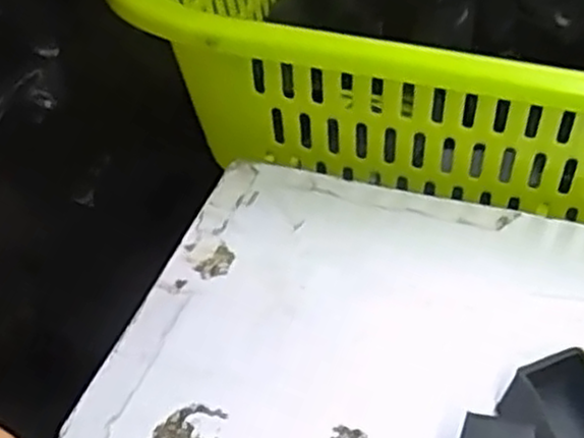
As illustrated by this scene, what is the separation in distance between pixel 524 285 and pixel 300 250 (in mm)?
70

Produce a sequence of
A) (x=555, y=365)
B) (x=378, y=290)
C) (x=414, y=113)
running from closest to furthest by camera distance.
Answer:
1. (x=555, y=365)
2. (x=378, y=290)
3. (x=414, y=113)

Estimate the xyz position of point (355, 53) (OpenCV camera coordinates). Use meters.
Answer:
(0.019, -0.048, 0.230)

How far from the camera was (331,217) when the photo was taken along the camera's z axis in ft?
0.854

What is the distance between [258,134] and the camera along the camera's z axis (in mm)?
292

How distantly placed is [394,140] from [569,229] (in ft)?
0.218

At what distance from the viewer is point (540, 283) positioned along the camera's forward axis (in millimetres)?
236

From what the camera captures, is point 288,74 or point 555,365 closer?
point 555,365

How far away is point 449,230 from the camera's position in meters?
0.256

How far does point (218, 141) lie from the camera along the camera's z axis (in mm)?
313

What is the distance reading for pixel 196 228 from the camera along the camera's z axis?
0.841 feet

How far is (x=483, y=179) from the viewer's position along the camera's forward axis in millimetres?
272

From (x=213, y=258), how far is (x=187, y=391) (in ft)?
0.168

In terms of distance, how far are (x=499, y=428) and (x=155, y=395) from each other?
88mm

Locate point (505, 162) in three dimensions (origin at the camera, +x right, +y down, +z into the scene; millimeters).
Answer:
(72, -19, 263)

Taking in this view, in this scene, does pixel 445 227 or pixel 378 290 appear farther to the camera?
pixel 445 227

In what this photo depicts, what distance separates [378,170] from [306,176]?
0.089 ft

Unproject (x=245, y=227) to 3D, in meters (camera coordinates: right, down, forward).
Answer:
(-0.015, 0.003, 0.256)

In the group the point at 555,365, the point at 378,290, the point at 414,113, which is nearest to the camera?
the point at 555,365

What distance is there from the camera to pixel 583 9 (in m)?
0.328

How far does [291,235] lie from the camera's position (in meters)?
0.253

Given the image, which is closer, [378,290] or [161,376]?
[161,376]

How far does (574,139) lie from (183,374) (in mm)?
140
